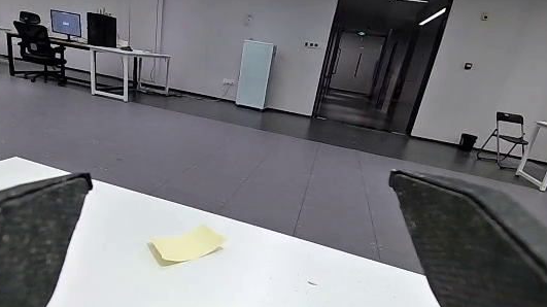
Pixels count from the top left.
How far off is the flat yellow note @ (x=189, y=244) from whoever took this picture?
45.0 centimeters.
